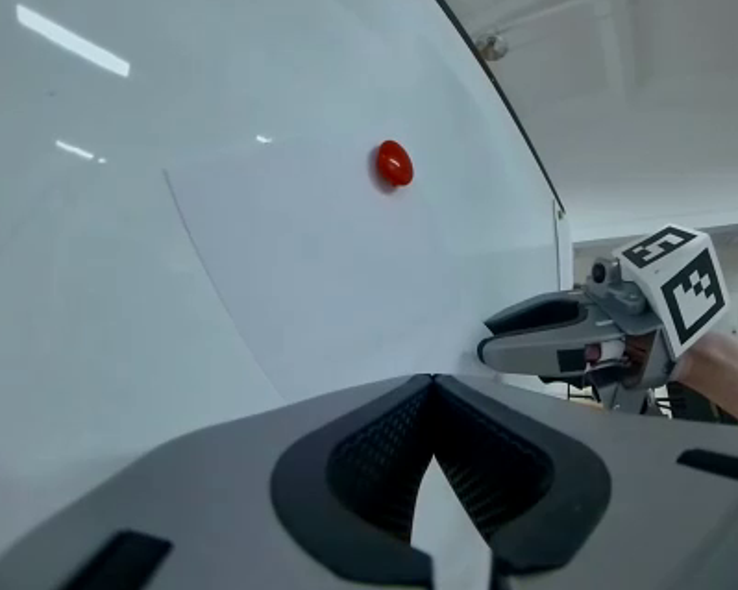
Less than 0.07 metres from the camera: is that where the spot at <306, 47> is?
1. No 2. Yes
1.
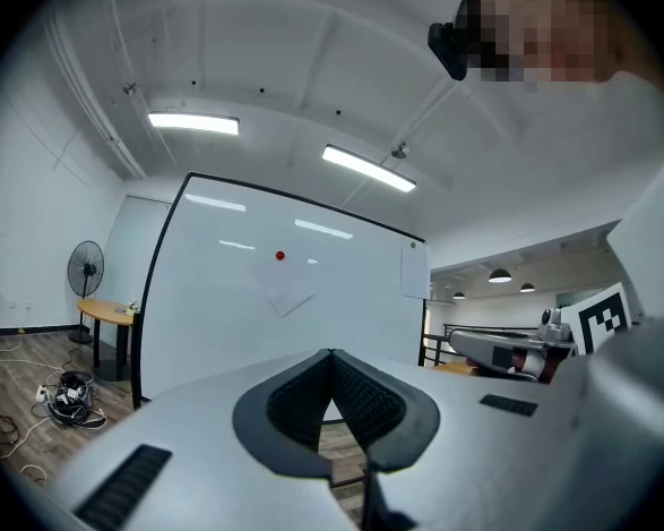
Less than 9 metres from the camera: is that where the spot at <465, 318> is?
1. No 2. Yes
2.
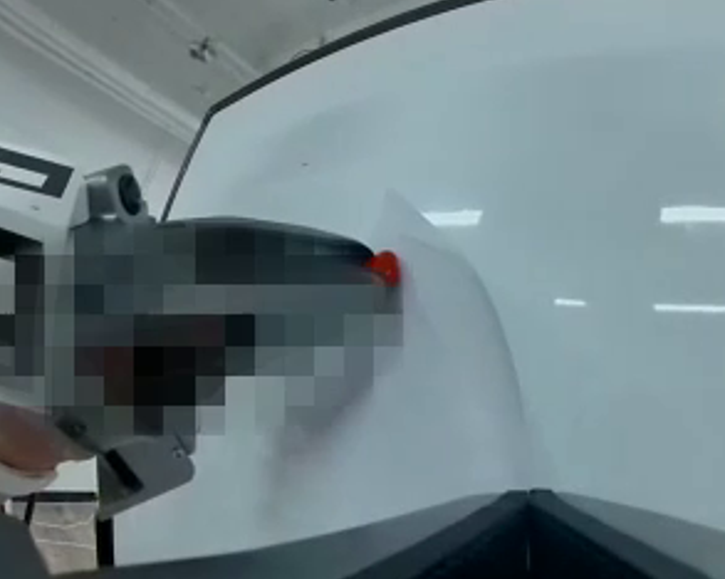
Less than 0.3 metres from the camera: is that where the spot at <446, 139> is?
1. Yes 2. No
1.
